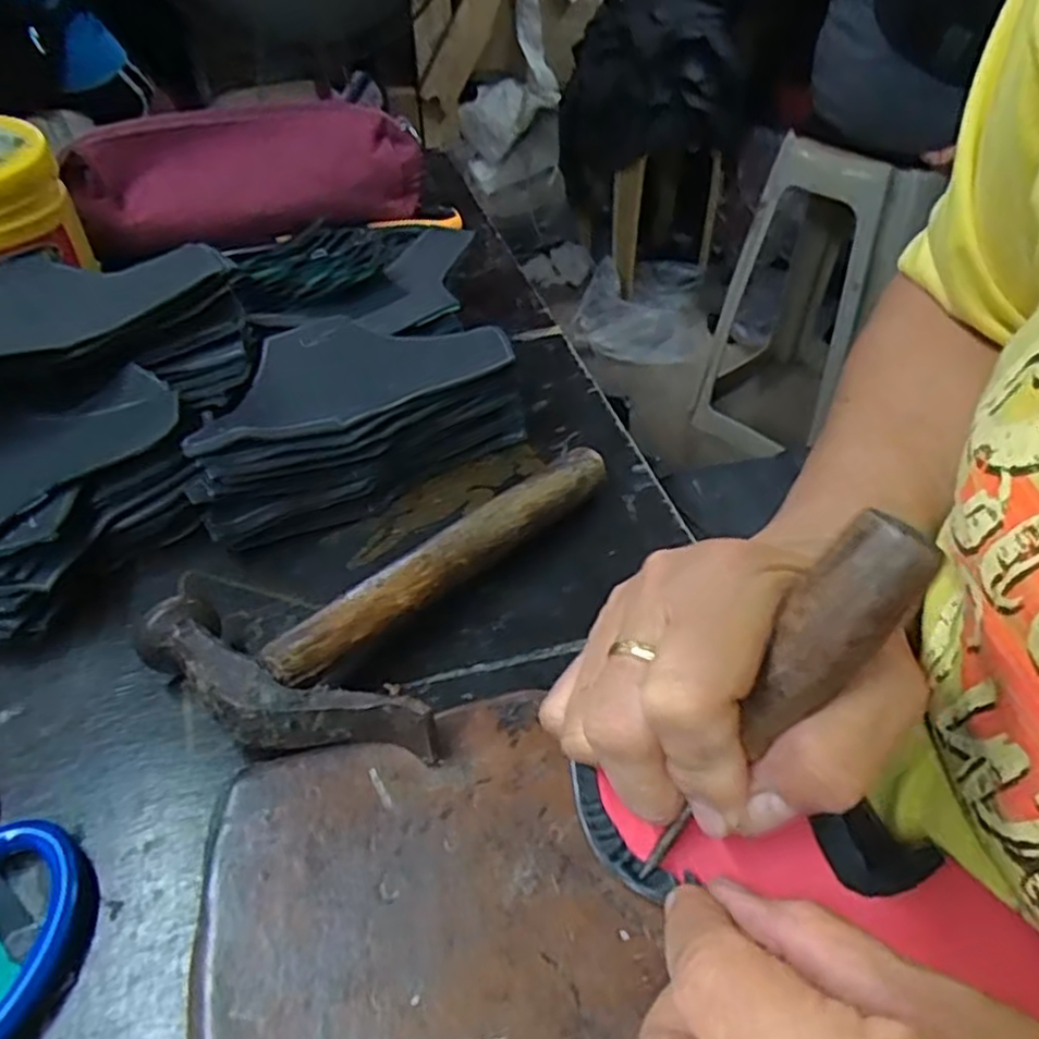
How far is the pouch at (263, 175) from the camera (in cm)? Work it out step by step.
Edges: (73, 202), (419, 145)
Physical span ≈ 23.6 cm
Apparent span = √((419 − 73)² + (202 − 145)²) = 351 px
Focal length ≈ 770 px
Distance from the camera = focal length × physical span / apparent span = 770 × 23.6 / 351 = 51.8 cm
